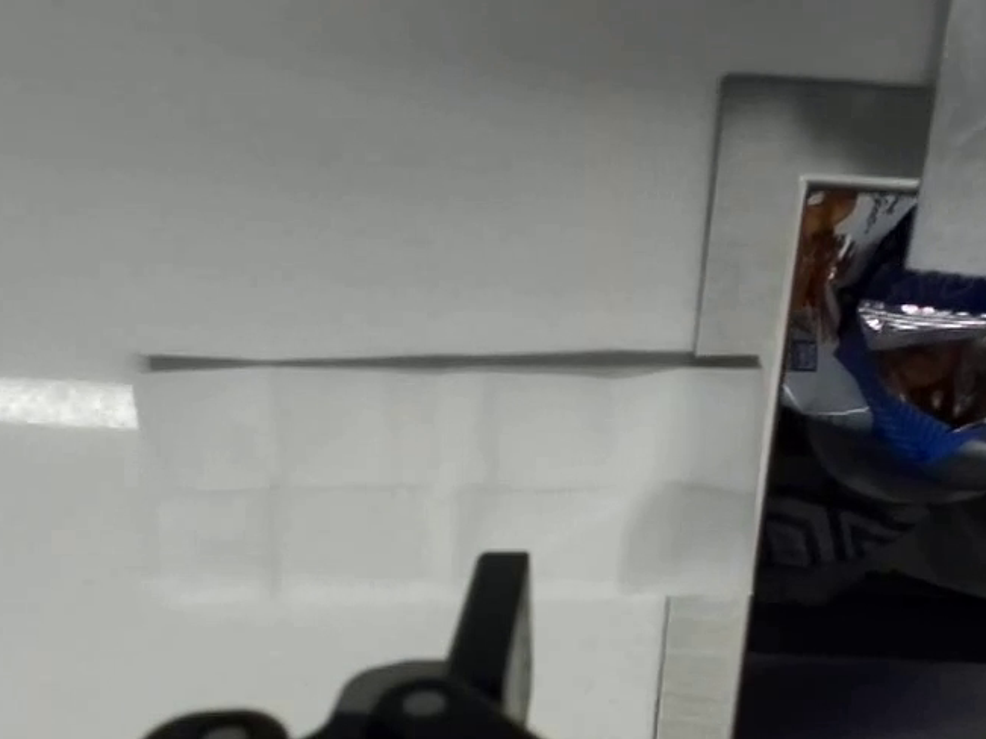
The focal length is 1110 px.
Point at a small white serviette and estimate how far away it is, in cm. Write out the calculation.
Position in the image: (349, 474)
Endpoints: (154, 483), (757, 477)
Size in the image = √((757 - 154)² + (483 - 477)²) = 603 px
True size ≈ 12.7 cm
Depth = focal length · true size / size in the image = 1110 · 12.7 / 603 = 23.4 cm
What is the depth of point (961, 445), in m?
0.395
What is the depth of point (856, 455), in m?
0.432
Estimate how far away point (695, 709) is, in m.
0.257
